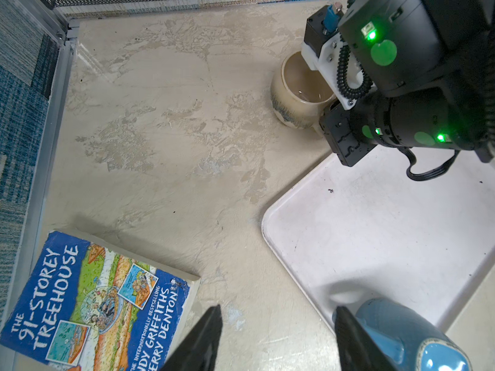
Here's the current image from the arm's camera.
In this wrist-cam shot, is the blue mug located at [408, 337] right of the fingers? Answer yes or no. Yes
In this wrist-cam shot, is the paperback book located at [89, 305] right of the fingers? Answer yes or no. No
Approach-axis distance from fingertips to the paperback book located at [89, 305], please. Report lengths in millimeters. 103 mm
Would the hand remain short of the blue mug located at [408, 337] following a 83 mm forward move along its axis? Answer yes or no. No
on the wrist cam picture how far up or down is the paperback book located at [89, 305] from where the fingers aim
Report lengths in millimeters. 155 mm down
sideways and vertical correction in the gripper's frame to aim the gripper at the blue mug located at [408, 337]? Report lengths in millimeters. 126 mm right / 128 mm down
